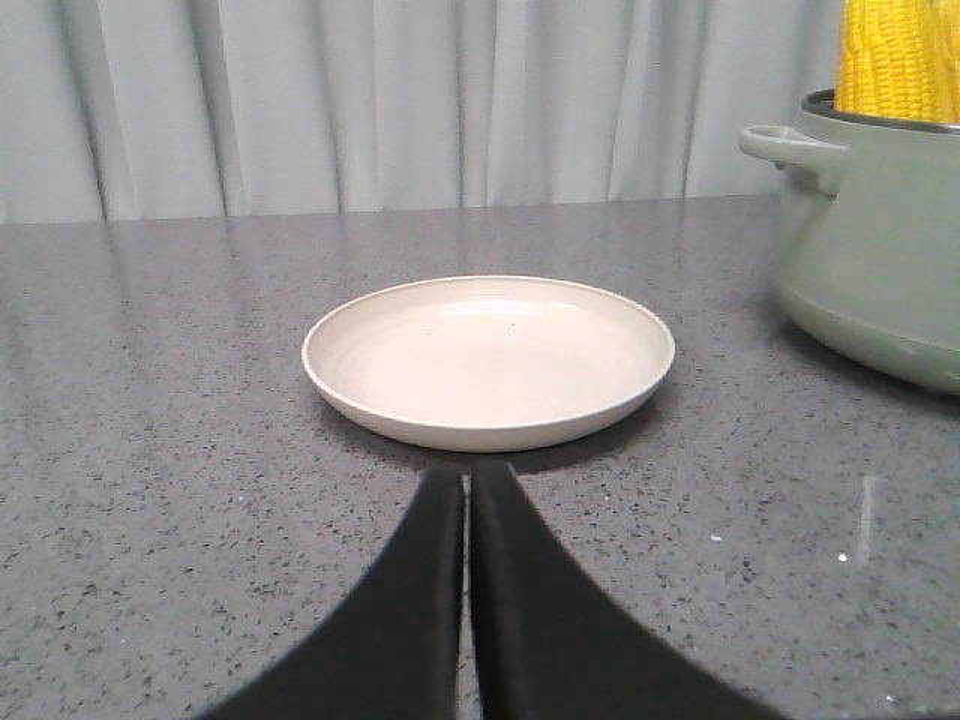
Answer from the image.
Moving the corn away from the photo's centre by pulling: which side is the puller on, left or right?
right

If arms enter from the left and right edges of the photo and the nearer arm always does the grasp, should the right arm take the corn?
yes

